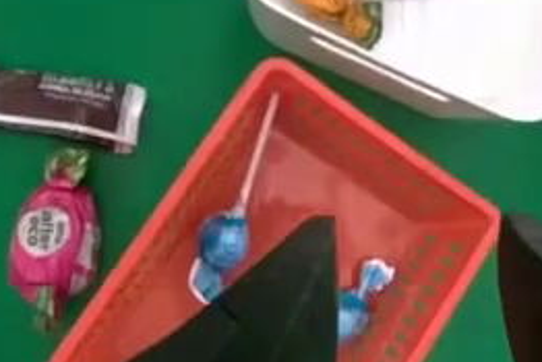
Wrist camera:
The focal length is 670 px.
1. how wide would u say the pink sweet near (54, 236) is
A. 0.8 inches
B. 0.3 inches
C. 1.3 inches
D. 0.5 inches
C.
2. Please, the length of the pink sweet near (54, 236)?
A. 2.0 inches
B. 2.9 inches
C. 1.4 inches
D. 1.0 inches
B.
